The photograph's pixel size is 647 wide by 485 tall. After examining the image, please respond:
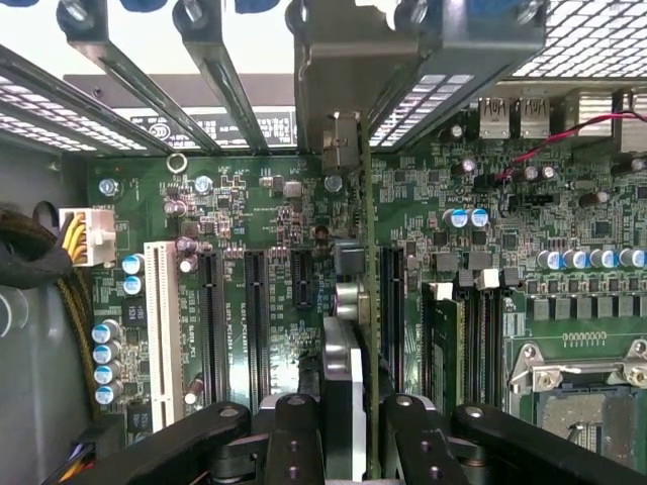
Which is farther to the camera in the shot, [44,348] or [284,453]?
[44,348]

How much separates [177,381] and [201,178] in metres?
0.090

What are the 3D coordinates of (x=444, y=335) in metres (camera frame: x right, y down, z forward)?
(0.051, 0.038, 0.168)

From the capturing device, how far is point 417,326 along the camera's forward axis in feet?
0.610

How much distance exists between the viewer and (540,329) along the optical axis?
188 millimetres

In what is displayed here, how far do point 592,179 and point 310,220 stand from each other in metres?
0.135

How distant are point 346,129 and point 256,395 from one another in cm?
12.6

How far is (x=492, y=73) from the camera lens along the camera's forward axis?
0.087 m

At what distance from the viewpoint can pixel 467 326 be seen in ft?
0.604

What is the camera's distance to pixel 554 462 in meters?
0.080

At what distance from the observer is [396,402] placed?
0.358 ft

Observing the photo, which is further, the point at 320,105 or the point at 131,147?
the point at 131,147

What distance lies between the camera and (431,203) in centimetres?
18.3

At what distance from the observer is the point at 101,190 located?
0.174 metres

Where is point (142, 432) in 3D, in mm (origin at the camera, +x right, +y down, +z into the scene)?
(-81, 84, 177)

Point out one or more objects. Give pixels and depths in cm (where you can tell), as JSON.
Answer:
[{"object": "gpu", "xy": [344, 303]}, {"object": "motherboard", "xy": [253, 231], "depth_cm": 18.0}]

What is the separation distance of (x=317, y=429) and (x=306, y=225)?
0.336ft

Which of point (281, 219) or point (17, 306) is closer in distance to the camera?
point (17, 306)
